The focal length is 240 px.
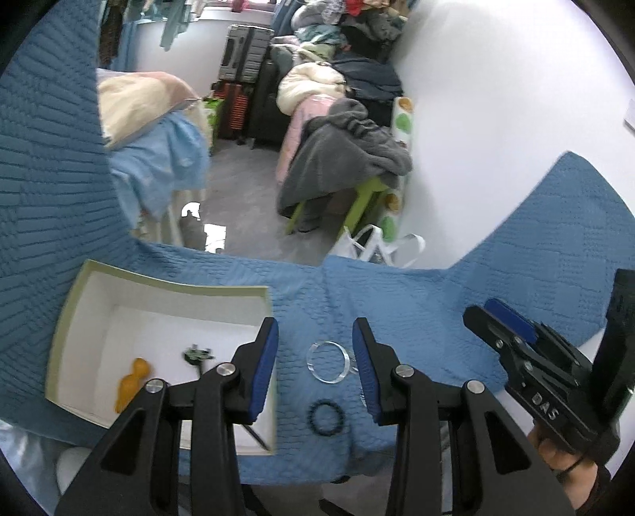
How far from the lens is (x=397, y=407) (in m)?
0.064

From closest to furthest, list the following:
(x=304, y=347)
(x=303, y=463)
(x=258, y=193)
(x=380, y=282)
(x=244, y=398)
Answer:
1. (x=244, y=398)
2. (x=303, y=463)
3. (x=304, y=347)
4. (x=380, y=282)
5. (x=258, y=193)

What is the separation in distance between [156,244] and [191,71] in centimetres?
201.4

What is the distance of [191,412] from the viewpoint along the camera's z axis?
63 mm

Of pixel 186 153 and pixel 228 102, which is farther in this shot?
pixel 228 102

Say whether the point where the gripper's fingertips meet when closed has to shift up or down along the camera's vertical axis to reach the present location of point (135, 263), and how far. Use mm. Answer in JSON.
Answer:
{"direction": "up", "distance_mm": 31}

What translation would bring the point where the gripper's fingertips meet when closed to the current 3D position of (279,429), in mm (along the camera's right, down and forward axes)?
(-44, 179, 125)

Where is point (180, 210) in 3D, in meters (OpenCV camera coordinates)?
(-0.468, -0.179, 0.750)

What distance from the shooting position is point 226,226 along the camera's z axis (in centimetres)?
100.4

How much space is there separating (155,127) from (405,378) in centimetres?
57.8

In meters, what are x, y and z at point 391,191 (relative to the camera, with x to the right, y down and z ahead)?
(0.313, -0.285, 0.927)

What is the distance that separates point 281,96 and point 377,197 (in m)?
0.745

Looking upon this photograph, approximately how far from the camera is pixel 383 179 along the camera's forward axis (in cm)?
75.3

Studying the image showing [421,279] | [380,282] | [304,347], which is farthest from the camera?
[421,279]

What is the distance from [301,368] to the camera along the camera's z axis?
32.2cm

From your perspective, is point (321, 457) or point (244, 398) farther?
point (321, 457)

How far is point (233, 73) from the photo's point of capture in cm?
109.1

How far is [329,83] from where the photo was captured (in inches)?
35.44

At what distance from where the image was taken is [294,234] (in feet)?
3.579

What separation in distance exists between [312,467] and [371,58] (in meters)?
1.645

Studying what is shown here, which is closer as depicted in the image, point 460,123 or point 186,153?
point 186,153

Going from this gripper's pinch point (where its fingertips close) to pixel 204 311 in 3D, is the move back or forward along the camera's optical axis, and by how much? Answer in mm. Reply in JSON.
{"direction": "forward", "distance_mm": 161}

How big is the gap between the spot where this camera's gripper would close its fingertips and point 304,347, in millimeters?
232

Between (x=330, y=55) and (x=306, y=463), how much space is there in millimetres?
1590

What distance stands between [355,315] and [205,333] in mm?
242

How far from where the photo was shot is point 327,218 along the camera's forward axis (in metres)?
1.224

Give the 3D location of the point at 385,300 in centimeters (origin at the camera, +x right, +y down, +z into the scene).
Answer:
(13.9, 7.6, 46.0)
